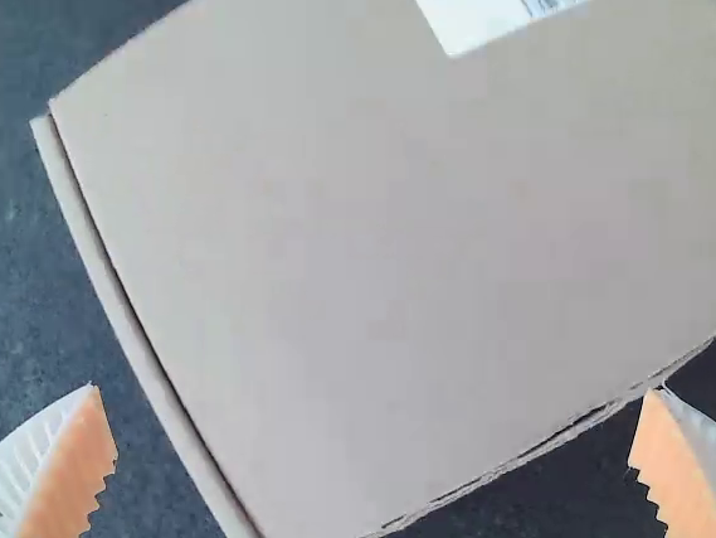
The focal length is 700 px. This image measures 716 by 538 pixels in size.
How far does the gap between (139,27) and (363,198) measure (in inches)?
6.79

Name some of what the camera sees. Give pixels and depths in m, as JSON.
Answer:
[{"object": "closed lid", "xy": [384, 228], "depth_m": 0.149}]

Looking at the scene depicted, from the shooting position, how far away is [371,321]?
14.9 cm

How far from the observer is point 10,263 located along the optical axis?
263mm

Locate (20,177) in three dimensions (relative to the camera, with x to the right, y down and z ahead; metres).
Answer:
(-0.147, -0.041, 0.266)

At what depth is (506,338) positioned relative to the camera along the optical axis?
146 millimetres

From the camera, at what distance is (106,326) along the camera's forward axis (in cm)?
25.5

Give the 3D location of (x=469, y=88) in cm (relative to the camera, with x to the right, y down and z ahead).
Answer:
(2.5, -4.0, 14.9)

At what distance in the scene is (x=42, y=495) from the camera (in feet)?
0.303

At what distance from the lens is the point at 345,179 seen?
15.1cm

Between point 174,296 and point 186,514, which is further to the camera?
point 186,514

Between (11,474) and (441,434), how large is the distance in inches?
3.57

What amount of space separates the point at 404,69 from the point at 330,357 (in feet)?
0.216

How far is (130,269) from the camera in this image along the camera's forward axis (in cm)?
15.6

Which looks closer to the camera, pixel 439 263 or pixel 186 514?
pixel 439 263

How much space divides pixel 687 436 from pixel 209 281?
10.6 cm

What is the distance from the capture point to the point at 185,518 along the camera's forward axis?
244 millimetres
